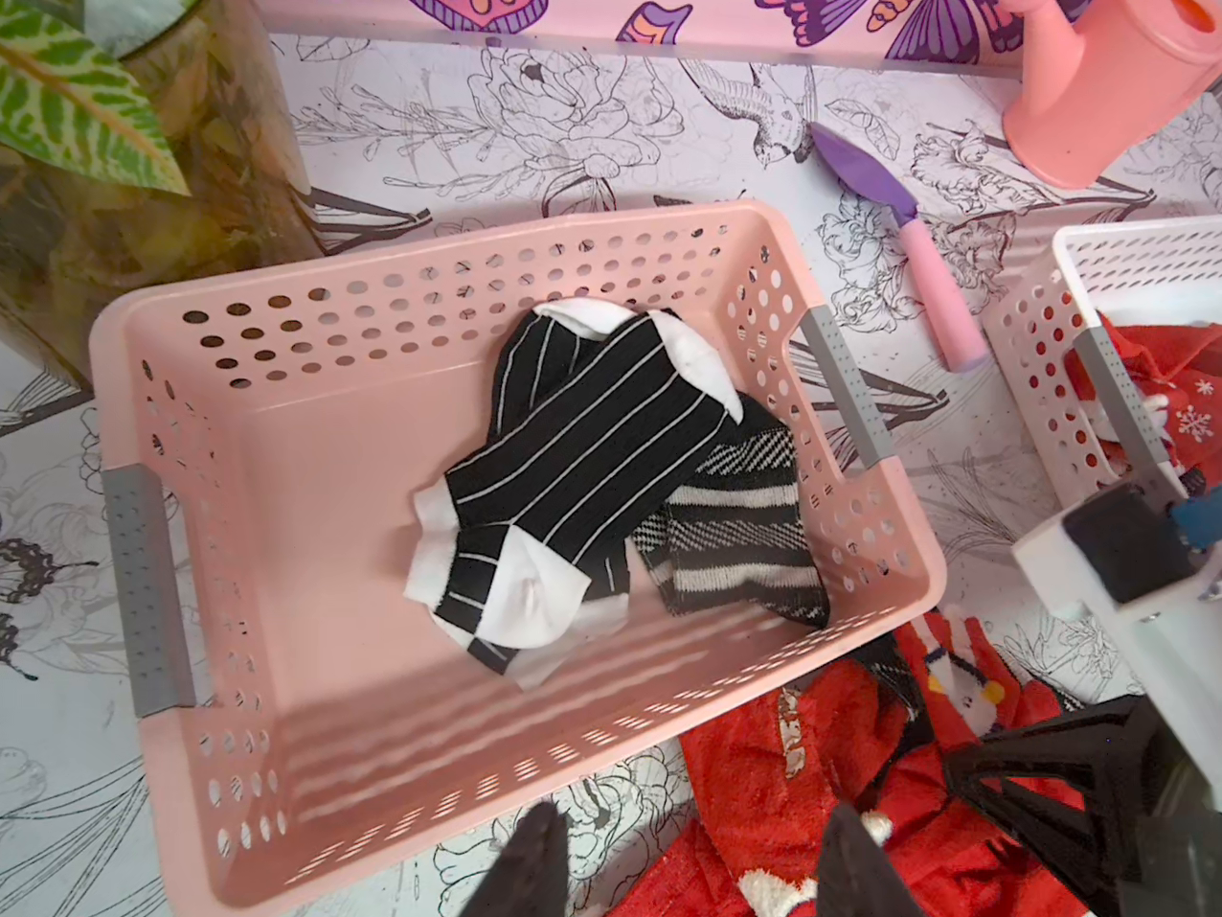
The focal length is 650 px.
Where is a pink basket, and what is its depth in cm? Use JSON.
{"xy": [290, 388], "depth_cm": 31.1}
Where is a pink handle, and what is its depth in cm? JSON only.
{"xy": [954, 329], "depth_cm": 42.6}
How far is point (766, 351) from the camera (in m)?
0.363
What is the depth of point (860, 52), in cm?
56.1
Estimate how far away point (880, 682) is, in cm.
31.6
